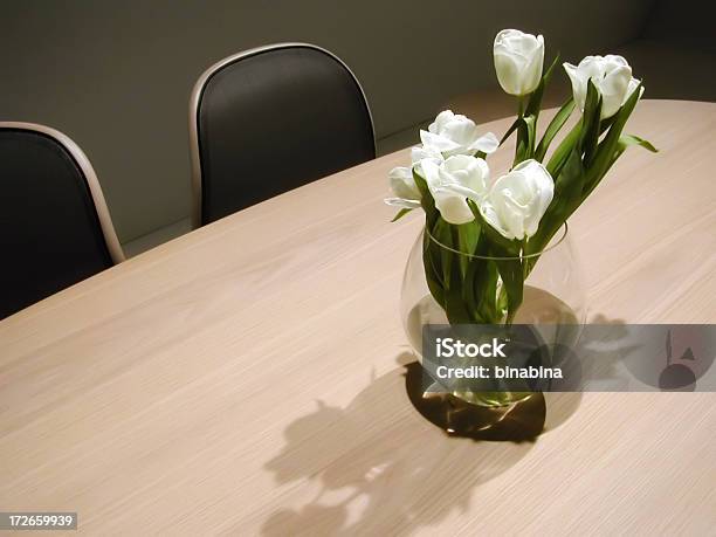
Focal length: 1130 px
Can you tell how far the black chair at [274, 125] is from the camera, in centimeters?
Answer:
214.2 centimeters from the camera.
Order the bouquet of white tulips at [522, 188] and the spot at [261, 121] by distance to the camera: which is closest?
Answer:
the bouquet of white tulips at [522, 188]
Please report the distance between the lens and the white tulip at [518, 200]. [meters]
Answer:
The white tulip at [518, 200] sits about 1.200 meters away.
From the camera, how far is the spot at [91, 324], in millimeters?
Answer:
Maybe 1603 millimeters.
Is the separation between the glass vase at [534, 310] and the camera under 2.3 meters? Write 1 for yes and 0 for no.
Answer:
1
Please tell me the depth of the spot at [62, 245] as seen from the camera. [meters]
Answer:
Maybe 1.873 meters.
